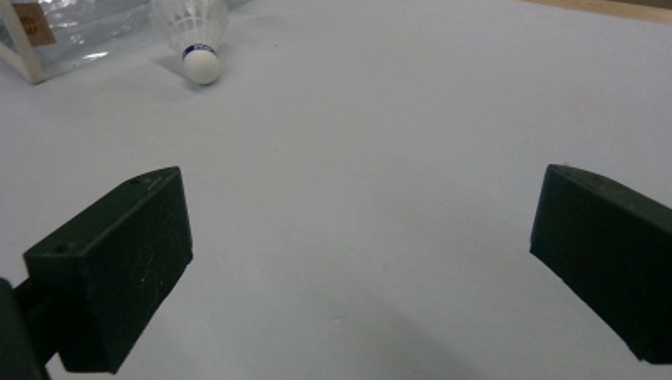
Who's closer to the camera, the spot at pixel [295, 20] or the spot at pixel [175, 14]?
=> spot at pixel [175, 14]
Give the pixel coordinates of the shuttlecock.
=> [191, 27]
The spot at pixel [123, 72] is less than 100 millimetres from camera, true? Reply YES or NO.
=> NO
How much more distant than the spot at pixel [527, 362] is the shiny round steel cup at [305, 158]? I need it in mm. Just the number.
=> no shiny round steel cup in view
